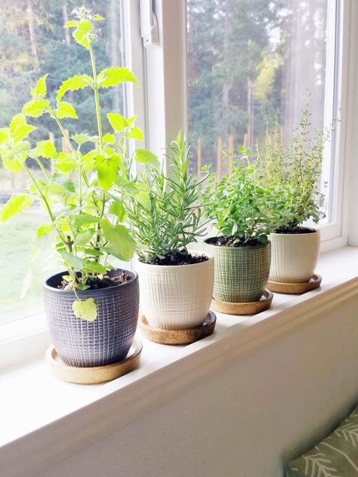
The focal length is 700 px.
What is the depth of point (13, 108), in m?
0.996
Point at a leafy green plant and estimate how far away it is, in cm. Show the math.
Location: (166, 206)
Opposite edges: (154, 262), (180, 133)
Span in pixels = √((180 − 154)² + (262 − 133)²) = 132 px
Real span ≈ 18.8 cm
Depth = focal length × real span / span in pixels = 700 × 18.8 / 132 = 99.7 cm
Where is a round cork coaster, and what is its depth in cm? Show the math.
Location: (94, 370)
Opposite edges: (52, 371), (138, 363)
Span in pixels = √((138 − 52)² + (371 − 363)²) = 86 px
Real span ≈ 11.4 cm
Depth = focal length × real span / span in pixels = 700 × 11.4 / 86 = 92.8 cm
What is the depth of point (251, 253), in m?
1.108
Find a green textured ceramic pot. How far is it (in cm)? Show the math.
Location: (239, 272)
Opposite edges: (239, 302), (240, 247)
Span in pixels = √((240 − 239)² + (302 − 247)²) = 55 px
Real span ≈ 8.8 cm
Depth = focal length × real span / span in pixels = 700 × 8.8 / 55 = 112.0 cm
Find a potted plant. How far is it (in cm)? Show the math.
Location: (170, 242)
Opposite edges: (176, 328), (179, 133)
Span in pixels = √((179 − 176)² + (328 − 133)²) = 195 px
Real span ≈ 28.0 cm
Depth = focal length × real span / span in pixels = 700 × 28.0 / 195 = 100.5 cm
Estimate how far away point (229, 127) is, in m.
1.361
